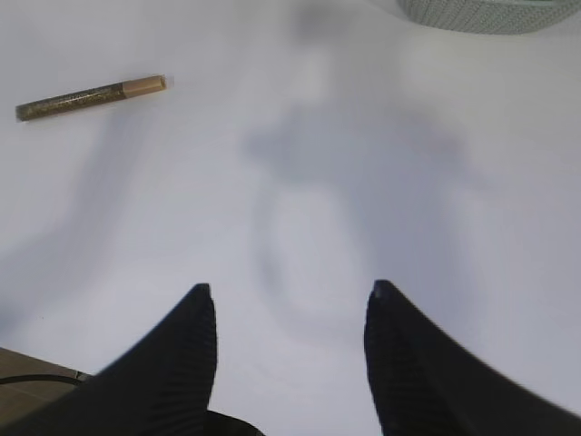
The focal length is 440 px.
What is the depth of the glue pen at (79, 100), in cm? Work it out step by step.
Real size: about 13.2 cm
Edge pixels: (15, 115), (166, 81)
Apparent size = sqrt((166 - 15)^2 + (115 - 81)^2) = 155 px
Depth = focal length * real size / apparent size = 440 * 13.2 / 155 = 37.5 cm
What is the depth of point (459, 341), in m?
0.346
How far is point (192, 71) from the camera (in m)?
0.381
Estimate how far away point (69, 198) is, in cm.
38.2
